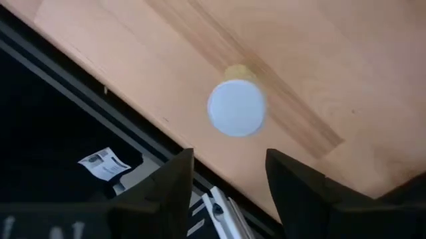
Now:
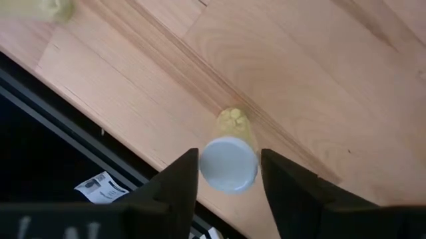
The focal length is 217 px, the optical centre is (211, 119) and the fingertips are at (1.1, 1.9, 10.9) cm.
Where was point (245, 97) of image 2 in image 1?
[251, 53]
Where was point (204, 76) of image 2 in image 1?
[211, 30]
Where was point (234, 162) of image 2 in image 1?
[243, 103]
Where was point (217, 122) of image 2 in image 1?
[223, 78]
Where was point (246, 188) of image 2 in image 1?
[252, 136]
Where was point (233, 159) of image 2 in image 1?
[242, 100]
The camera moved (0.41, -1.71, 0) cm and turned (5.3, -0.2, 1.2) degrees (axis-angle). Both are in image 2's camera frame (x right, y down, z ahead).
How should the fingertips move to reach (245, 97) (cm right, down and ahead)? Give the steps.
Same point in image 1: (251, 53)
Lens distortion: small
With the camera's turn undone = (251, 53) rotated by (-5.3, 0.2, -1.2) degrees = (250, 74)
Shift in y = 74 - 97 = -23 px
Pixels from centre = 74 - 119 = -45 px
Depth = (focal length * move down - pixels from centre * move ahead) / shift = (217 * (-1.71) - (-45) * 0) / (-23) = (-371.07 - 0) / (-23) = -371.07 / (-23) = 16.1 cm
Right of the camera = (x - centre x) * depth / focal length = (245 - 211) * 16.1 / 217 = 2.5 cm
Down from the camera = (y - centre y) * depth / focal length = (97 - 119) * 16.1 / 217 = -1.6 cm
Offset = (right, down, depth) - fingertips = (2.5, -1.6, 16.1) - (1.1, 1.9, 10.9) = (1.4, -3.5, 5.2) cm
If I closed now, would that point be between the fingertips? no
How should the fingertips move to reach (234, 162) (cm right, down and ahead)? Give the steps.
Same point in image 1: (243, 103)
Lens distortion: small
With the camera's turn undone = (243, 103) rotated by (-5.3, 0.2, -1.2) degrees = (244, 122)
Shift in y = 122 - 162 = -40 px
Pixels from centre = 122 - 119 = 3 px
Depth = (focal length * move down - pixels from centre * move ahead) / shift = (217 * (-1.71) - 3 * 0) / (-40) = (-371.07 - 0) / (-40) = -371.07 / (-40) = 9.3 cm
Right of the camera = (x - centre x) * depth / focal length = (234 - 211) * 9.3 / 217 = 1.0 cm
Down from the camera = (y - centre y) * depth / focal length = (162 - 119) * 9.3 / 217 = 1.8 cm
Offset = (right, down, depth) - fingertips = (1.0, 1.8, 9.3) - (1.1, 1.9, 10.9) = (-0.1, -0.1, -1.6) cm
If I closed now, would that point be between the fingertips? yes
